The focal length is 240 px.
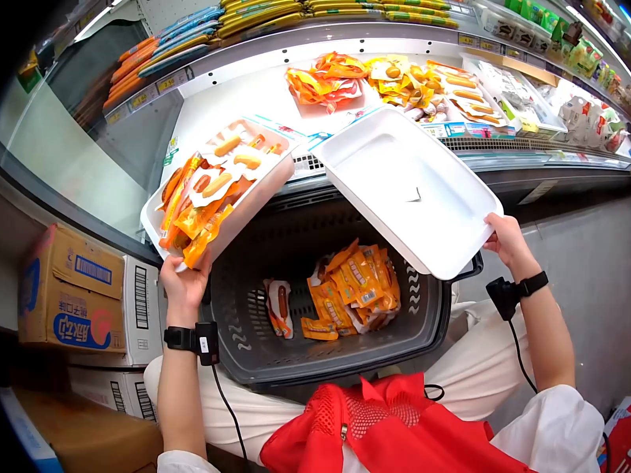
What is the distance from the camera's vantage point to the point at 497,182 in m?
0.57

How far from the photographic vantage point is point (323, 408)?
294 millimetres

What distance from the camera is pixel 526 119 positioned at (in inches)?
18.40

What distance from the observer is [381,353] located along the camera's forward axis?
0.39m

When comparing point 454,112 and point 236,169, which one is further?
point 454,112

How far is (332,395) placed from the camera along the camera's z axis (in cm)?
32.8

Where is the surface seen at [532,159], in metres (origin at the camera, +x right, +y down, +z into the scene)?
(0.693, -0.273, 0.527)

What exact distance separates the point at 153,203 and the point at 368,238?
22.35 inches

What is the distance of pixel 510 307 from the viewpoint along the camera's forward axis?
277 millimetres

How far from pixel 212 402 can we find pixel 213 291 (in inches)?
9.70

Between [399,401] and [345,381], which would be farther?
[345,381]

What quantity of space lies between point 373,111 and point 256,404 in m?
0.60

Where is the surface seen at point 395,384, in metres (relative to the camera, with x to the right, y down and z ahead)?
(0.146, 0.277, 0.377)

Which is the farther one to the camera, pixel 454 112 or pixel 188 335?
pixel 454 112

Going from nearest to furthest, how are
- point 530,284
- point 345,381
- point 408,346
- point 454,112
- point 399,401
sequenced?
point 530,284
point 399,401
point 408,346
point 345,381
point 454,112

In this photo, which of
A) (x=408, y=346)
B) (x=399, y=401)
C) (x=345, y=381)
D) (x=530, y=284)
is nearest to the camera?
(x=530, y=284)

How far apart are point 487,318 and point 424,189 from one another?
0.31m

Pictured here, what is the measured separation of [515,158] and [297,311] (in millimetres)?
861

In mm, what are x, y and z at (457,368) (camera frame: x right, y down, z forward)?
(256, 241, 341)

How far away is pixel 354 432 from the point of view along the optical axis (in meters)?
0.26

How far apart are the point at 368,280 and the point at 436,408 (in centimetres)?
39.3

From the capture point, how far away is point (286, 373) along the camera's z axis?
1.284 ft

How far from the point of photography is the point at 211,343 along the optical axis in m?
0.32
